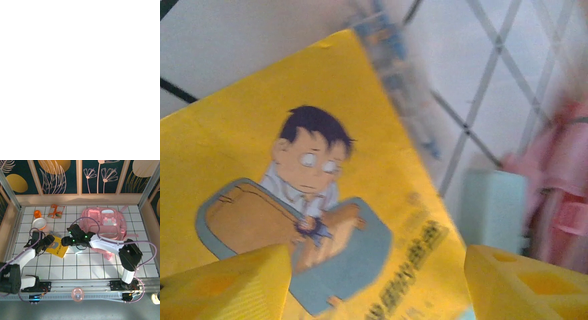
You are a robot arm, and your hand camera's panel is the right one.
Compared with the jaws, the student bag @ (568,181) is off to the right.
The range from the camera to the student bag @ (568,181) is 28 centimeters.
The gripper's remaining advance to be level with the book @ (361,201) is 6 centimeters.
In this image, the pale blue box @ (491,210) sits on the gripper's right.
